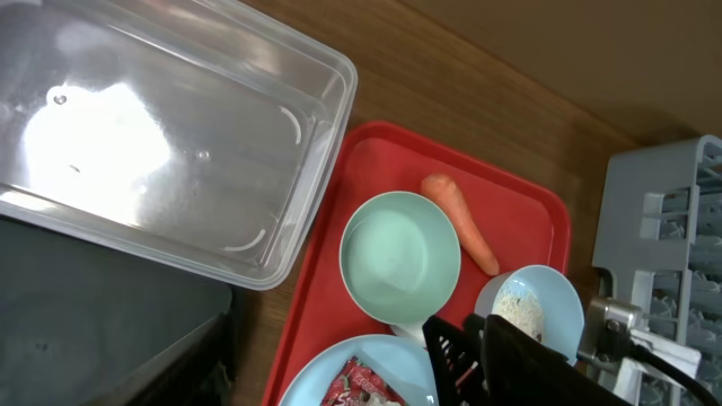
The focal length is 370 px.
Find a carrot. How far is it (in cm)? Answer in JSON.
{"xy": [440, 190], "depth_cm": 36.8}
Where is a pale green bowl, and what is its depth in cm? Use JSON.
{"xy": [399, 253], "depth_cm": 37.8}
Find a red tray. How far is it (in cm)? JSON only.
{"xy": [389, 157], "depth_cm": 39.2}
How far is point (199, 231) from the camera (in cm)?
32.4
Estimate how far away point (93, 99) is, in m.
0.312
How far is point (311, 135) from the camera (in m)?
0.364
